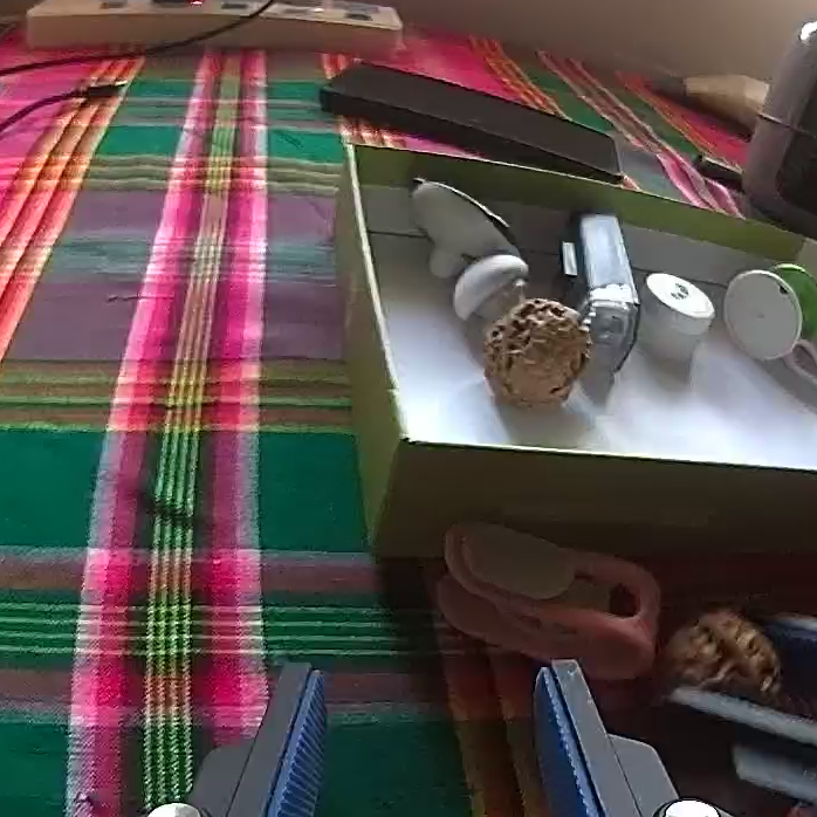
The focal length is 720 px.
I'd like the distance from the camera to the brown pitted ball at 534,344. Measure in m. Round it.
It's 0.18 m away.
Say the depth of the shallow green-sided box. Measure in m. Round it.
It's 0.15 m away.
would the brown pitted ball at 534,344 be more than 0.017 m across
yep
